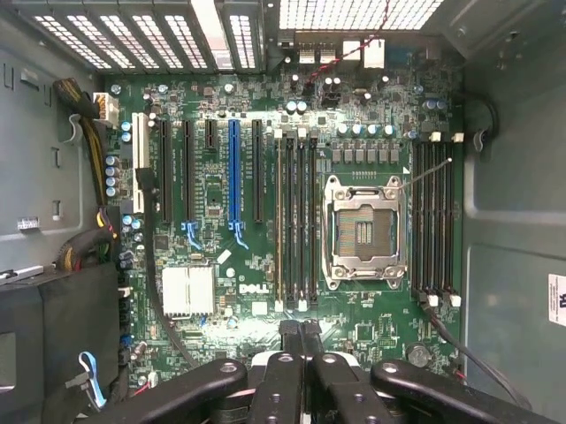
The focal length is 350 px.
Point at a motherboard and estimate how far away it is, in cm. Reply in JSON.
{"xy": [309, 198], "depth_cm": 31.4}
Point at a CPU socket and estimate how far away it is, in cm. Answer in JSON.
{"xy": [364, 218], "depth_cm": 31.4}
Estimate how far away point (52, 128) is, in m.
0.249
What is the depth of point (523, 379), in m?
0.245
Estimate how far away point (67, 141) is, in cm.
26.4
